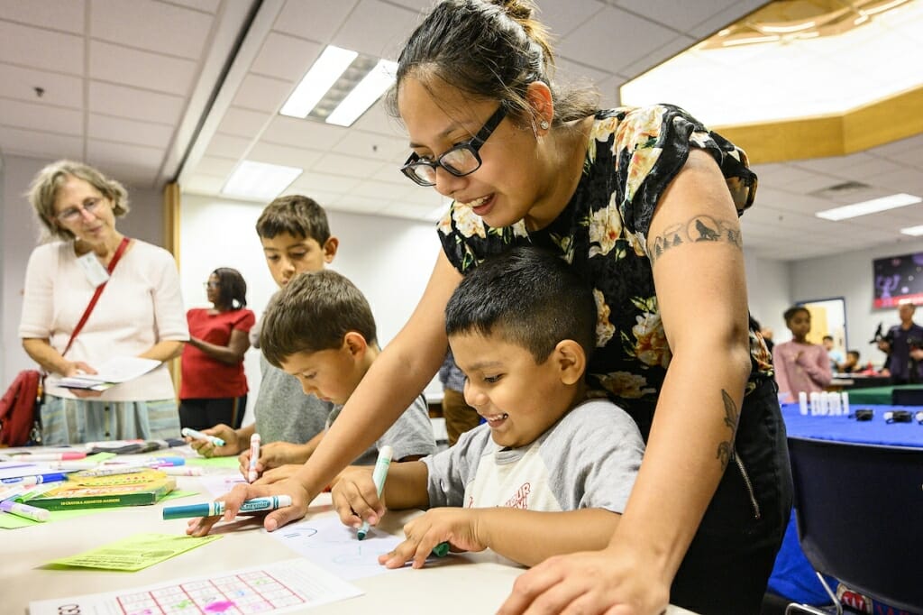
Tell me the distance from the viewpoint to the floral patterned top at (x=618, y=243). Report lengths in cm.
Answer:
97.4 cm, roughly.
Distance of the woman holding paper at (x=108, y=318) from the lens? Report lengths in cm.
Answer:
About 207.1 cm from the camera.
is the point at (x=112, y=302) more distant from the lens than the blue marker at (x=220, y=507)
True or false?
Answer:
true
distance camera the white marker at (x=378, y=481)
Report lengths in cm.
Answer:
Looks like 98.6 cm.
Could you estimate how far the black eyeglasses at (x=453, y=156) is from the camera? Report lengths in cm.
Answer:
It's roughly 95.2 cm from the lens.
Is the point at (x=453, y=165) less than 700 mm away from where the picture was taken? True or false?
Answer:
false
